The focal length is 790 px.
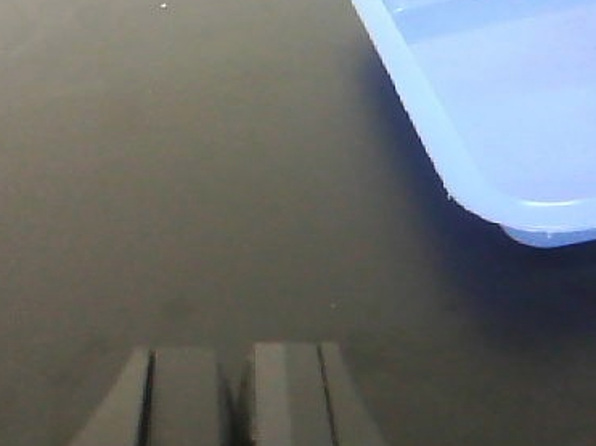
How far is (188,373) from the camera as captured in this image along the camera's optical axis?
10.2 cm

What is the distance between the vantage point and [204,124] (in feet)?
1.315

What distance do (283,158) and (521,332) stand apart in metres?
0.142

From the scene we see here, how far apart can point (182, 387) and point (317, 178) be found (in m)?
0.256

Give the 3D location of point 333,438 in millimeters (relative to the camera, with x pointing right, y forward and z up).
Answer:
(4, 91, -24)

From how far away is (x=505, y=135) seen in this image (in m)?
0.353

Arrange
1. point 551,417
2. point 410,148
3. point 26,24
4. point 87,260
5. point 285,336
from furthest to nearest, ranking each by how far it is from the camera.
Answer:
point 26,24 > point 410,148 > point 87,260 > point 285,336 > point 551,417

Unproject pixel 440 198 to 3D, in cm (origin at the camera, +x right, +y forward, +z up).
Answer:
(5.8, 32.7, 1.0)

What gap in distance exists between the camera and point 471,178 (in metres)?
0.290

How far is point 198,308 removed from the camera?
298 mm

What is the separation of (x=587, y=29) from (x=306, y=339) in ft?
0.788

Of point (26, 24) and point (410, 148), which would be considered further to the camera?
point (26, 24)

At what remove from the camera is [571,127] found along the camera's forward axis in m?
0.350

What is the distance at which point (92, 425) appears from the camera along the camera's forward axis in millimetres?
92

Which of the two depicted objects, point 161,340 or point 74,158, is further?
point 74,158

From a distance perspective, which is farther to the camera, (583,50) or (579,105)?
(583,50)

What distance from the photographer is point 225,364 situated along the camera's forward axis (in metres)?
0.275

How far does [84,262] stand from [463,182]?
0.515ft

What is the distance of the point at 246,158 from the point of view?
37.2 centimetres

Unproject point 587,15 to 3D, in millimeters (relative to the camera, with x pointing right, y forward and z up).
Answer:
(150, 423, 108)

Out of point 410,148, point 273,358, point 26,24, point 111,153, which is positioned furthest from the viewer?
point 26,24

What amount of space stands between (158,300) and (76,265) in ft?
0.153

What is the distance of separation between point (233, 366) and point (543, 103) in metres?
0.193
